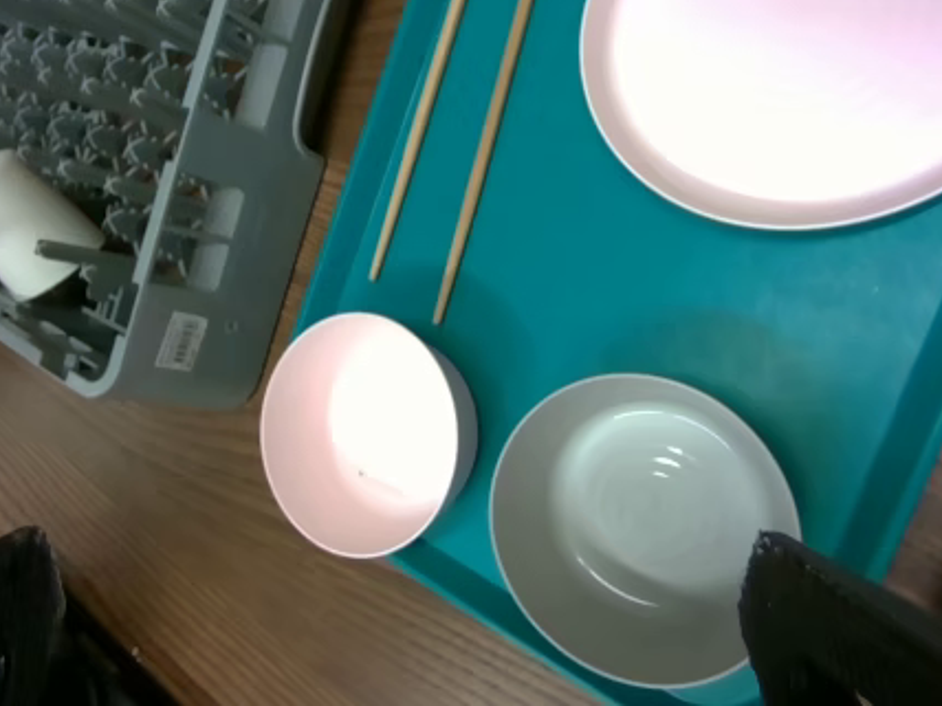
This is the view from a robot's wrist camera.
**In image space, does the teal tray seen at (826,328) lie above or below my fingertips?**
above

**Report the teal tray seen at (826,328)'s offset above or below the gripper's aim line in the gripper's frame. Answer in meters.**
0.058 m down

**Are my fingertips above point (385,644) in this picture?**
yes

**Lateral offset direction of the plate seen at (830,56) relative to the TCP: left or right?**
right

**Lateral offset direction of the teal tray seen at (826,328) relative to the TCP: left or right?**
right

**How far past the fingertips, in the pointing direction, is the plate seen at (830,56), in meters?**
0.249 m

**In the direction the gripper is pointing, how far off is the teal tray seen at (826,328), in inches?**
7.6 in

